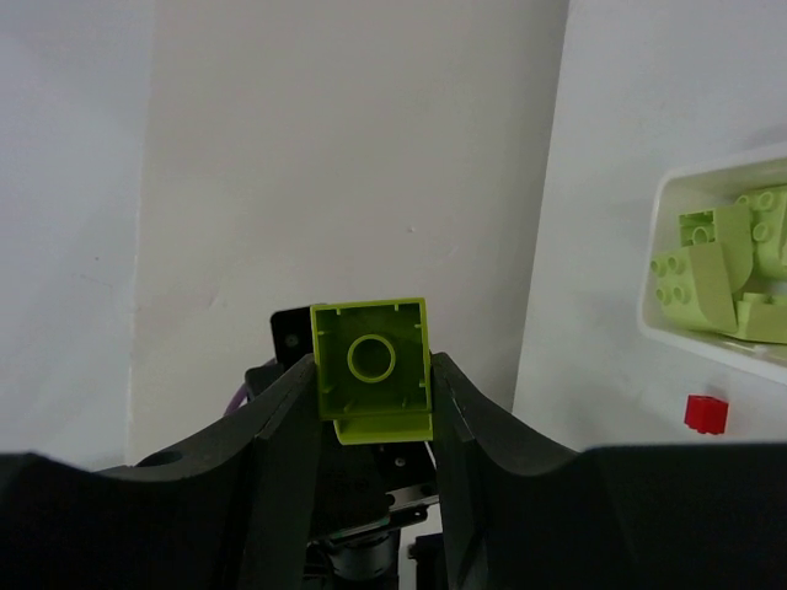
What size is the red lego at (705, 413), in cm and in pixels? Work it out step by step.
Actual size ≈ 2.3 cm
Edges: (703, 433), (708, 395)
Size in pixels = √((708 - 703)² + (433 - 395)²) = 38 px
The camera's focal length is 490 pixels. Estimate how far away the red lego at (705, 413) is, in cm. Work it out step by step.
Distance = focal length × actual size / size in pixels = 490 × 2.3 / 38 = 29.7 cm
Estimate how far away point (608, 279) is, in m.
0.45
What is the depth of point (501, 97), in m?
0.69
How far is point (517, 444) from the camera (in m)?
0.08
